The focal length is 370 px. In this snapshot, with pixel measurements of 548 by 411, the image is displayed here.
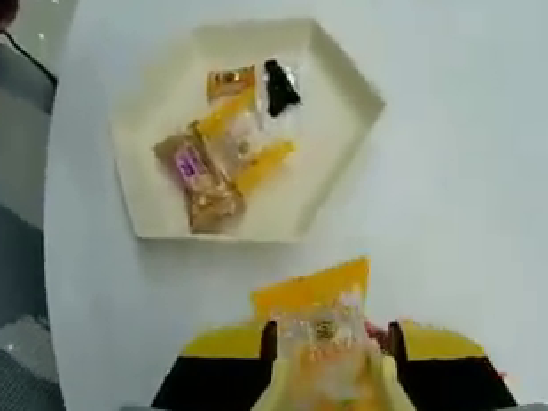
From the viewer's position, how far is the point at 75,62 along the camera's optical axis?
38.1 centimetres

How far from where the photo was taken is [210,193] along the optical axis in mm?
257

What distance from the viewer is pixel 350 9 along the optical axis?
1.097 ft

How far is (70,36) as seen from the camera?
407mm

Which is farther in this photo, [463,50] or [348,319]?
[463,50]

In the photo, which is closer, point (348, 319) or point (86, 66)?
point (348, 319)

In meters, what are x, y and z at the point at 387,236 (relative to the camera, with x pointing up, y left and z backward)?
(-0.022, -0.076, -0.245)

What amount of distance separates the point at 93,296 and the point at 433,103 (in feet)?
1.037

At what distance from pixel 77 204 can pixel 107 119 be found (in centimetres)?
8.8

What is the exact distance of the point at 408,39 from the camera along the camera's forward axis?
30.7cm

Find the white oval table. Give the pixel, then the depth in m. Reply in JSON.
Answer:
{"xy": [520, 78], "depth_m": 0.271}

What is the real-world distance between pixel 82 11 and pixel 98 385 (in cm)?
46.0

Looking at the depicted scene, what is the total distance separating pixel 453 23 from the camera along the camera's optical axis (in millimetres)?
308

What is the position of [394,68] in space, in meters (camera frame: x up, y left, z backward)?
(0.119, -0.103, -0.298)

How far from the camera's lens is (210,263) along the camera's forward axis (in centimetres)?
26.2

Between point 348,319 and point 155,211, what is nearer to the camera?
point 348,319

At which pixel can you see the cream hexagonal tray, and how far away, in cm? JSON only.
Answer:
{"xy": [139, 188], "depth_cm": 27.6}

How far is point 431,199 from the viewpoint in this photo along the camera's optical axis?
24.9 centimetres

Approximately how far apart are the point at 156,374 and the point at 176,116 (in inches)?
8.20

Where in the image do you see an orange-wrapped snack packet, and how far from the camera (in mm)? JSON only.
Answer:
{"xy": [321, 349], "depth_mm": 128}
